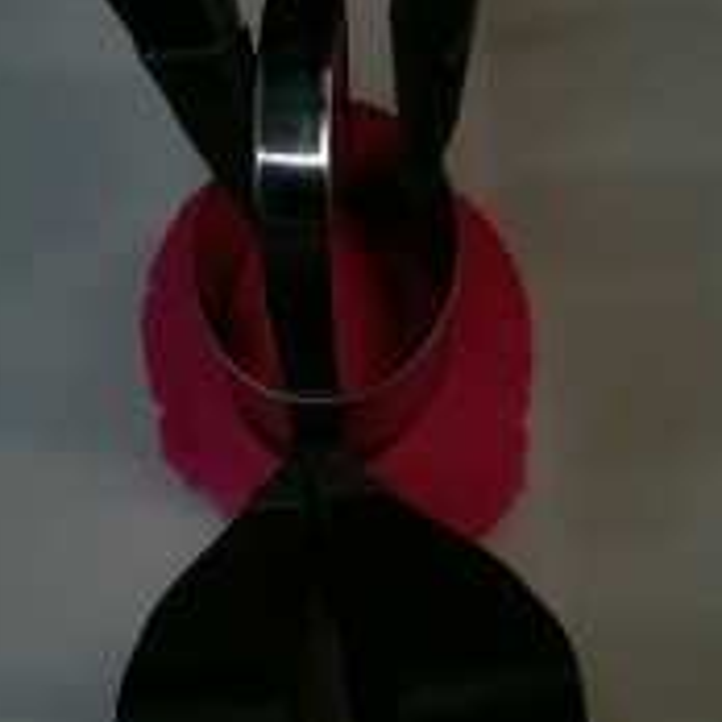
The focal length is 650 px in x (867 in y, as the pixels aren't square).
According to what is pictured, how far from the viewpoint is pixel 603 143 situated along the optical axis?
16.9 centimetres

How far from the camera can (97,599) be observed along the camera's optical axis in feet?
0.453

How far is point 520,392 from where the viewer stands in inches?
5.25

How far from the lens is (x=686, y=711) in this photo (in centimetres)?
13.0

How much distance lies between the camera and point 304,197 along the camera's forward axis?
94 mm

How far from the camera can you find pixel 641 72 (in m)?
0.175

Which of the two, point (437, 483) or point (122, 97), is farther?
point (122, 97)

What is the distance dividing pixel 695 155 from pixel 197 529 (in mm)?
137

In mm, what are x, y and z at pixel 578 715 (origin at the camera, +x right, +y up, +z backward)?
(24, -29, -73)

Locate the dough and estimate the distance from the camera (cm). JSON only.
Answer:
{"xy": [483, 358], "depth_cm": 13.3}

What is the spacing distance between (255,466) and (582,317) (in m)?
0.080

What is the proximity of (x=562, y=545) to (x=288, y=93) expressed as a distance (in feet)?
0.299

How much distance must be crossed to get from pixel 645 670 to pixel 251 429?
3.38 inches

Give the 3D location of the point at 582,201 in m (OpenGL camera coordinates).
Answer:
(0.054, 0.029, -0.164)

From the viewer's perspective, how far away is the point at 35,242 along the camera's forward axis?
165mm

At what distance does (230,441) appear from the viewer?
12.9 centimetres
